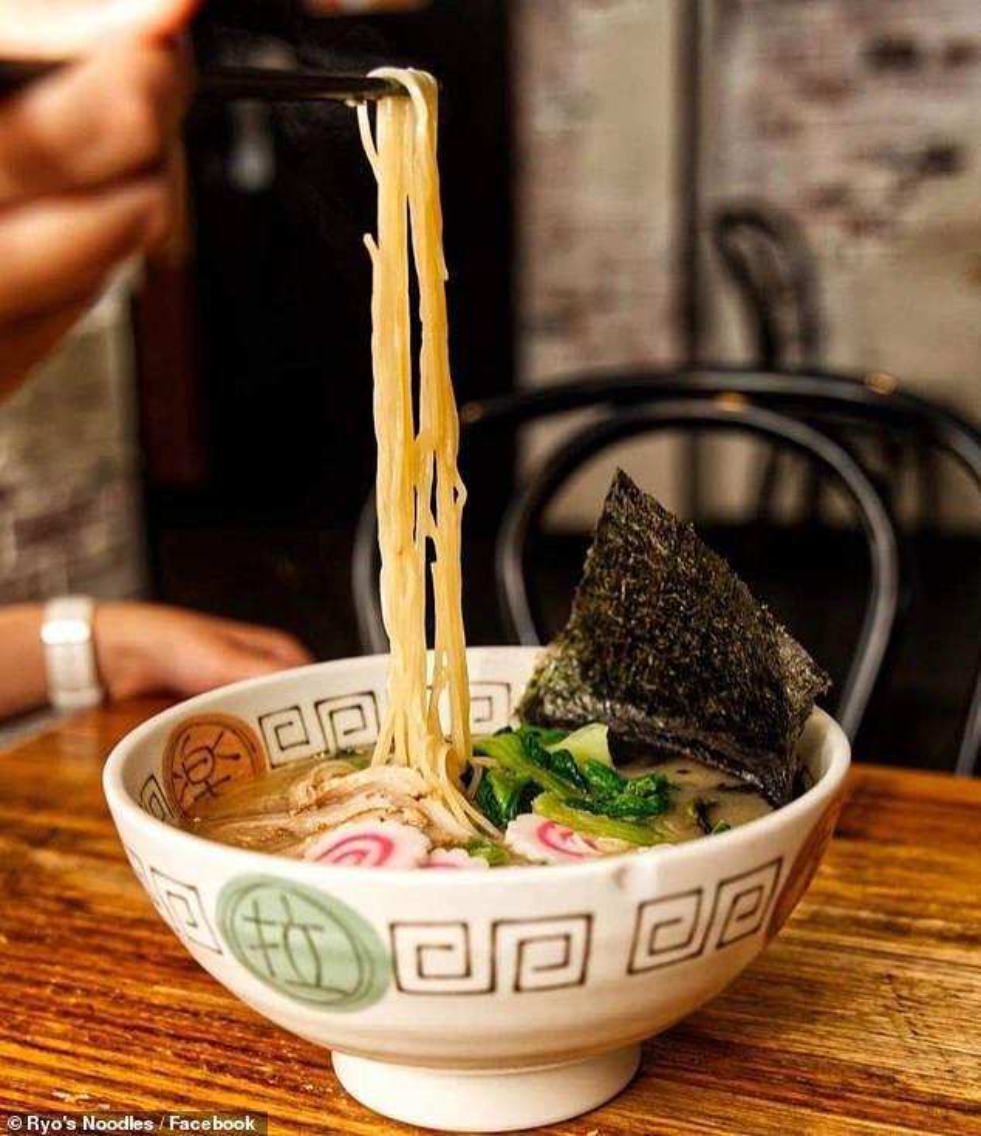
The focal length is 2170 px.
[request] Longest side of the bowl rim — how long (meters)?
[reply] 0.196
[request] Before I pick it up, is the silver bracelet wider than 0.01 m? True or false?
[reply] true
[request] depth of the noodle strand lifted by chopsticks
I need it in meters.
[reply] 0.699
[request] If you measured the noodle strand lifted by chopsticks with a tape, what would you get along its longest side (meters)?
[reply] 0.244
